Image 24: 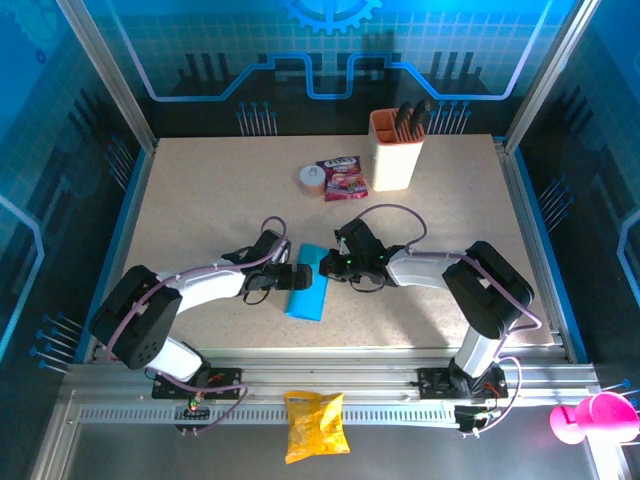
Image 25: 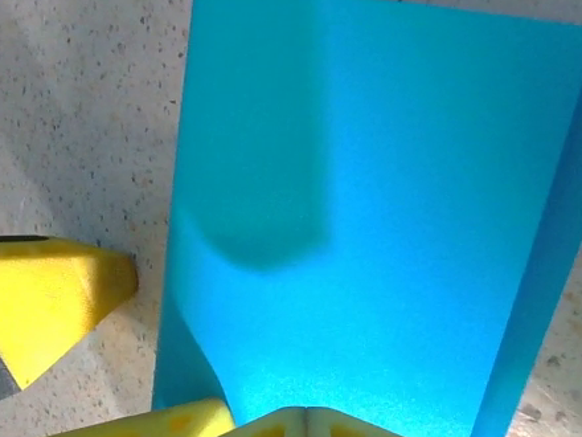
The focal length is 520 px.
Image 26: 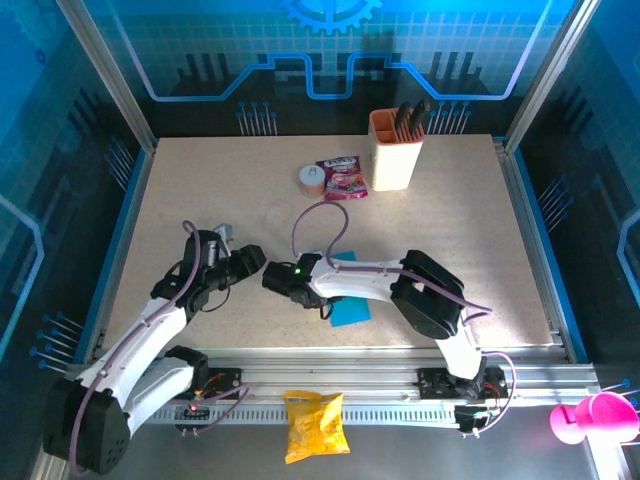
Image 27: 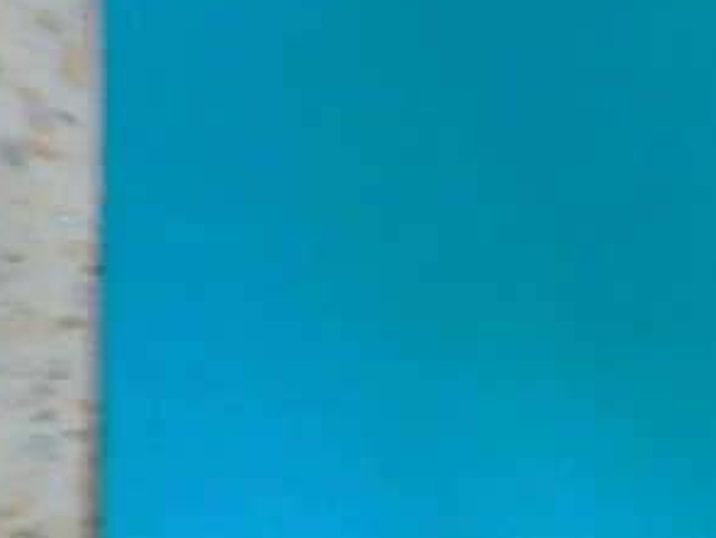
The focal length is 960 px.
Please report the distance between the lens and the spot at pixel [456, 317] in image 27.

Approximately 13 cm.

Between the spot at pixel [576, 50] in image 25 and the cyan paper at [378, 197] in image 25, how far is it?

Approximately 4 cm.

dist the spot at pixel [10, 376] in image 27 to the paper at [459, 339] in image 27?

Approximately 6 cm.

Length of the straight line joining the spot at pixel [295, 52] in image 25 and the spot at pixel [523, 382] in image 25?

Approximately 8 cm.

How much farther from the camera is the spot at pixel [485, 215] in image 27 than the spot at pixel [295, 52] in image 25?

3 cm.

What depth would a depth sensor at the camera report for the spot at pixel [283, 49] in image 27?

Approximately 12 cm.

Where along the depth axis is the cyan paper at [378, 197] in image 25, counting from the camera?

Approximately 10 cm.

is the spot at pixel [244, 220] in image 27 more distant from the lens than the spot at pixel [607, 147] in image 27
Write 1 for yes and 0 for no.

0

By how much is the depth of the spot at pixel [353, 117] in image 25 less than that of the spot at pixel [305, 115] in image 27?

2 cm.

